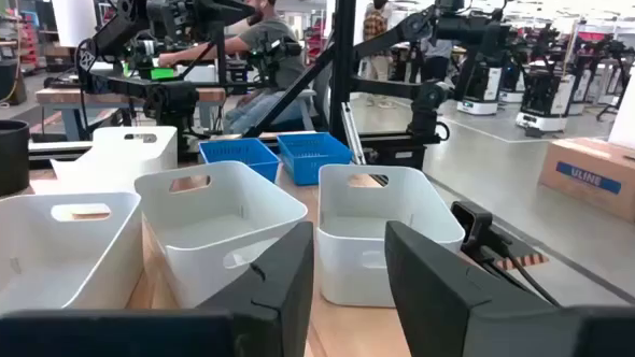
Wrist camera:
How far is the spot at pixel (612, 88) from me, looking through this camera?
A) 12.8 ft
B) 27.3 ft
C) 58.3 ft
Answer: A
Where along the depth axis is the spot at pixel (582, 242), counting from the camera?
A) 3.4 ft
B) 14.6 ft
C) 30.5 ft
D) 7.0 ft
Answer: D
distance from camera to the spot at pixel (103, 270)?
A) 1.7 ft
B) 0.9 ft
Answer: B
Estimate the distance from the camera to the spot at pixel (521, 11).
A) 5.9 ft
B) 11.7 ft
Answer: B
